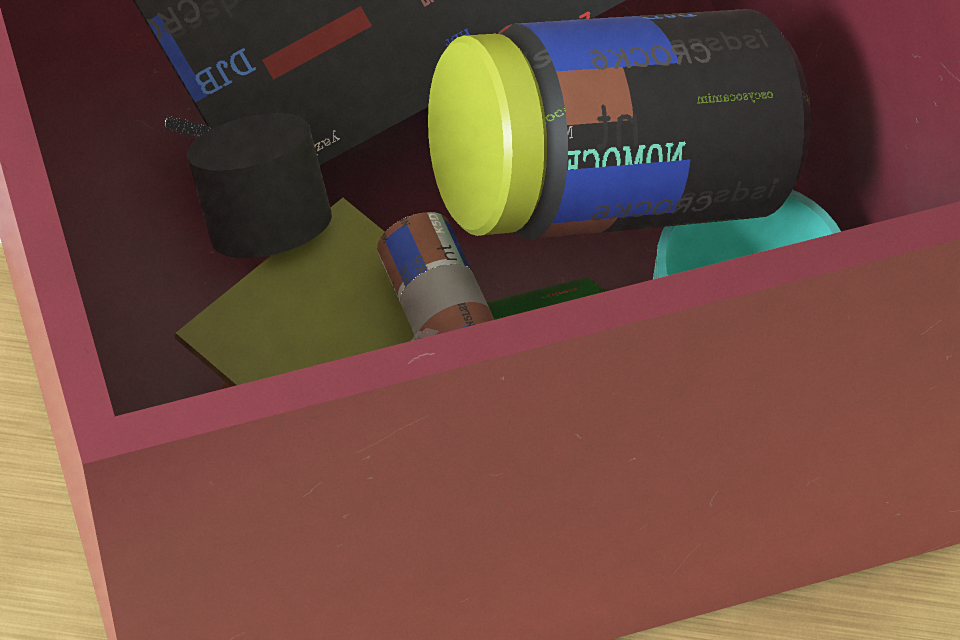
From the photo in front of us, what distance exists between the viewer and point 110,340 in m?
1.078

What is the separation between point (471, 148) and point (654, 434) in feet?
0.391

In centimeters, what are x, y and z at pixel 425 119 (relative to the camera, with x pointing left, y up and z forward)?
(2.1, 7.6, 113.0)

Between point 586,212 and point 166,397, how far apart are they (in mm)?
195

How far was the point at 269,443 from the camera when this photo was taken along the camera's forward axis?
2.727 ft

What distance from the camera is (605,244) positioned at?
3.622ft

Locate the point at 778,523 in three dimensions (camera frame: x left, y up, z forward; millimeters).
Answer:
(-99, -67, 986)

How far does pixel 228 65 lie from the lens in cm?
105.9

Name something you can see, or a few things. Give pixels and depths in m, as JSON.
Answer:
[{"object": "battery", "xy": [432, 274], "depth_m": 0.975}, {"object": "jar", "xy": [618, 123], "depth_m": 0.943}]

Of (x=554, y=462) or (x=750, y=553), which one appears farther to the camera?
(x=750, y=553)

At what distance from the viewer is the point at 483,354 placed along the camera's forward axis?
82.9 cm

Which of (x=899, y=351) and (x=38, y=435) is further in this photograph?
(x=38, y=435)

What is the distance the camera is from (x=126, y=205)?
1.108 metres

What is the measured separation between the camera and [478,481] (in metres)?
0.891

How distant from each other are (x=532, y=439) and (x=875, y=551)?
0.200 m

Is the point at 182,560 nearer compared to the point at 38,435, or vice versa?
the point at 182,560

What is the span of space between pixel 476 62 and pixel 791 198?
140 millimetres

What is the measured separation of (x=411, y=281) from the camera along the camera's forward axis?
3.206 feet
